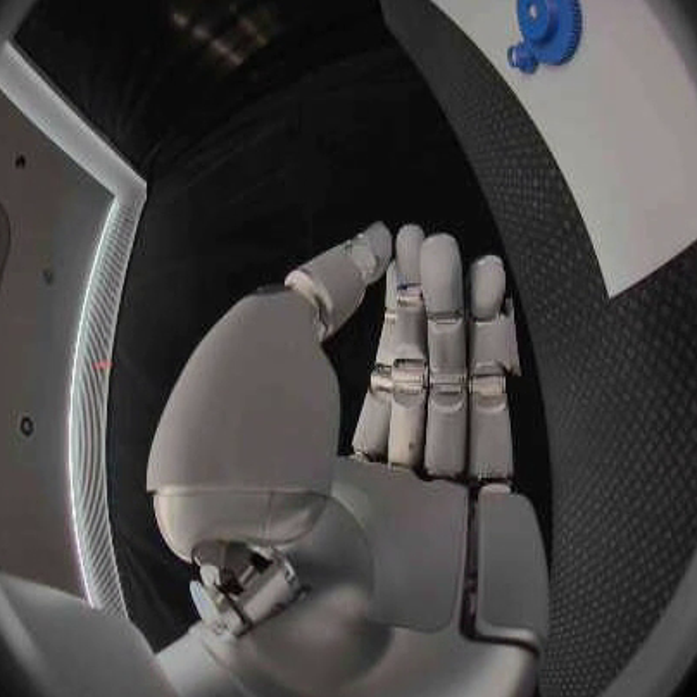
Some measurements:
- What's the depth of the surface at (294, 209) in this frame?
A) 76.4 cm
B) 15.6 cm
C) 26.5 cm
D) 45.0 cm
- A) 76.4 cm
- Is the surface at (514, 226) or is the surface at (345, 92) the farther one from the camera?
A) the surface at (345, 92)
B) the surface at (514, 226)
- A) the surface at (345, 92)
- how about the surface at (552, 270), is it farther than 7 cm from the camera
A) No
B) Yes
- B) Yes
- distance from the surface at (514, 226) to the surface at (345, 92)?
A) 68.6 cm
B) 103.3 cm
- B) 103.3 cm
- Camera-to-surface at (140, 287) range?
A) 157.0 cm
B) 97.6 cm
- B) 97.6 cm
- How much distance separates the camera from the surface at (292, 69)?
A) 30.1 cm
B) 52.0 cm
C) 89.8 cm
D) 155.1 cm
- C) 89.8 cm
